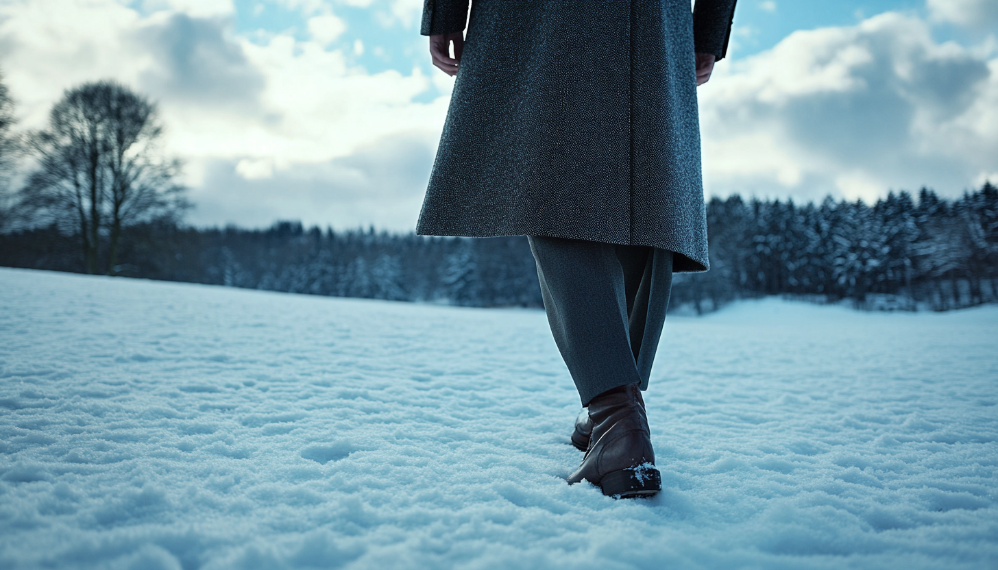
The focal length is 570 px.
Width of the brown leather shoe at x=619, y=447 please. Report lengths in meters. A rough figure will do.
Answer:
0.10 meters
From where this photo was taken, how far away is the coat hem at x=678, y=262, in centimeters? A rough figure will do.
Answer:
106 centimeters
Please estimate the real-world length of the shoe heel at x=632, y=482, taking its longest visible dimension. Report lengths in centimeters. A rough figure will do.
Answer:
9 centimeters
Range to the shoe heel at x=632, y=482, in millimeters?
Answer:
828 millimeters
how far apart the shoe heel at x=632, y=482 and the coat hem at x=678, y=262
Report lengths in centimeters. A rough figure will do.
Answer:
42 centimeters
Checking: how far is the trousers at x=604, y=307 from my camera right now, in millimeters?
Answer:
902 millimeters
